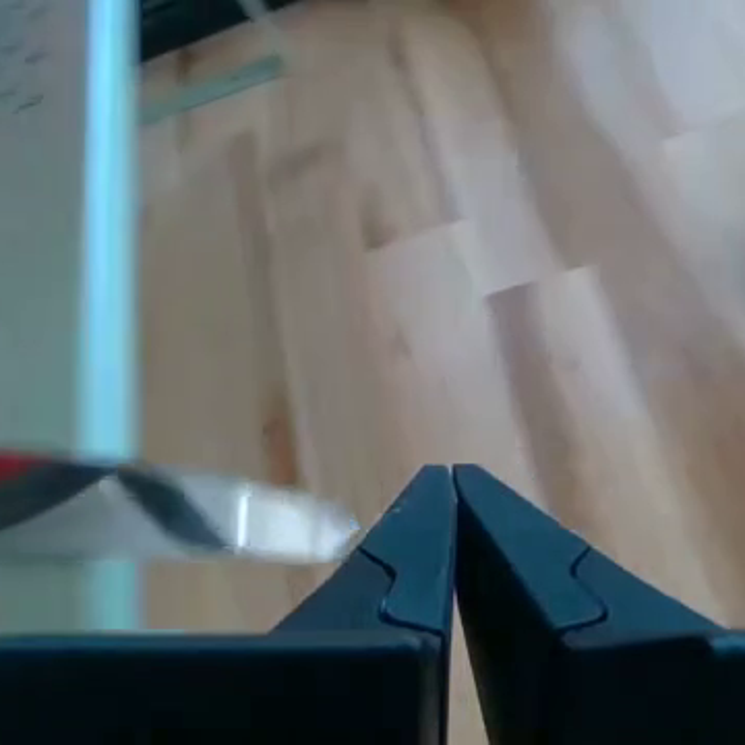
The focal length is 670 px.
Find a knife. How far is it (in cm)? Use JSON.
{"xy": [7, 499], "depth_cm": 10.8}
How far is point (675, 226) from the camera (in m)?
0.268
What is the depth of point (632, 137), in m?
0.289
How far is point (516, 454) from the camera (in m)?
0.249
